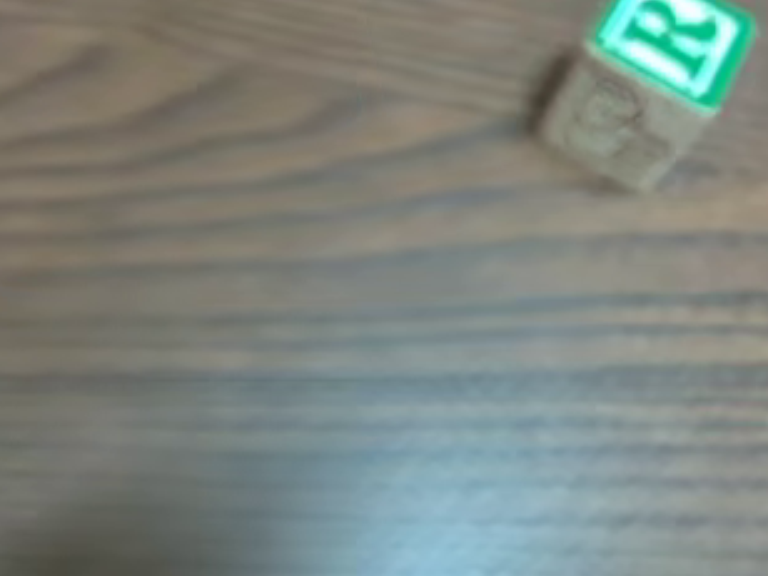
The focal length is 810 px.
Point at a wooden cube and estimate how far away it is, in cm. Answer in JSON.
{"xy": [652, 71], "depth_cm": 16.3}
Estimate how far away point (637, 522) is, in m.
0.166
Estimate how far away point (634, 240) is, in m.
0.186
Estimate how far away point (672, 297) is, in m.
0.183
